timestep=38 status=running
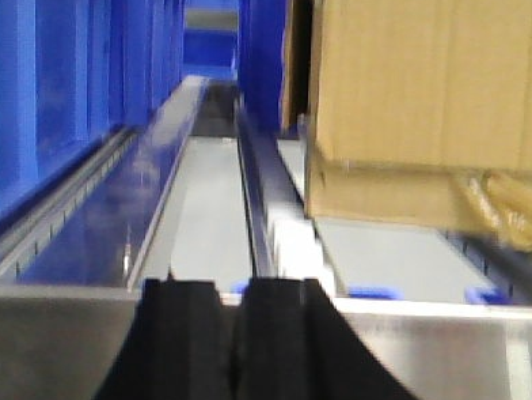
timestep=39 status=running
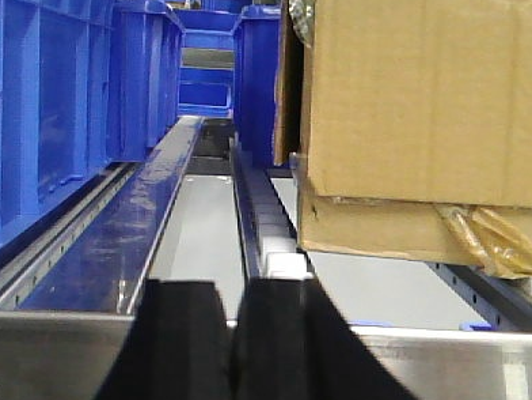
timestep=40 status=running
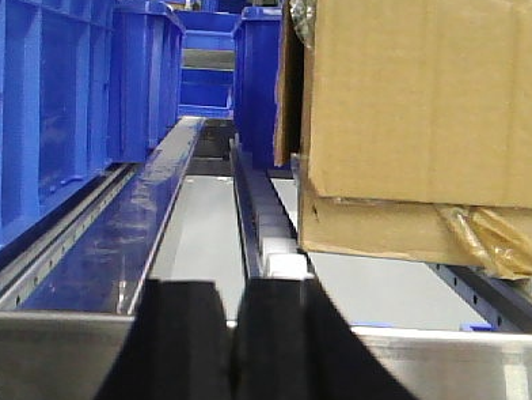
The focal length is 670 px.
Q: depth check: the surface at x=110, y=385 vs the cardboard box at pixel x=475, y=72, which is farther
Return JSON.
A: {"estimate": "cardboard box at pixel x=475, y=72"}
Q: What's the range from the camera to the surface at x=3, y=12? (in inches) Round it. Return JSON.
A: {"estimate_in": 13}
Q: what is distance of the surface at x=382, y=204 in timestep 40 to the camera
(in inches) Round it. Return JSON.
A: {"estimate_in": 16}
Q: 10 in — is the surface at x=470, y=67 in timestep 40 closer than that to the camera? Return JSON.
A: {"estimate": false}
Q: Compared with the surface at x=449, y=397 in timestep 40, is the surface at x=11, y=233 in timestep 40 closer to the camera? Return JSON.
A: {"estimate": false}
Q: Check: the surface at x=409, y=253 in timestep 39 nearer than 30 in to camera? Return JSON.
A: {"estimate": true}
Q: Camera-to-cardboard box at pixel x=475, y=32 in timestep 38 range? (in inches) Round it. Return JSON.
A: {"estimate_in": 14}
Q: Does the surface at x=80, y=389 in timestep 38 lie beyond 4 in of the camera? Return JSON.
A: {"estimate": true}
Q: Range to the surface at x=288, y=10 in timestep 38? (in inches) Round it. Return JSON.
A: {"estimate_in": 15}
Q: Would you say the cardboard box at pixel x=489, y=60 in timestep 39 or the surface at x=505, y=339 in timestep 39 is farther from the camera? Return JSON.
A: {"estimate": "cardboard box at pixel x=489, y=60 in timestep 39"}
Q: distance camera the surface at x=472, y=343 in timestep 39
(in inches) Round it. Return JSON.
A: {"estimate_in": 9}
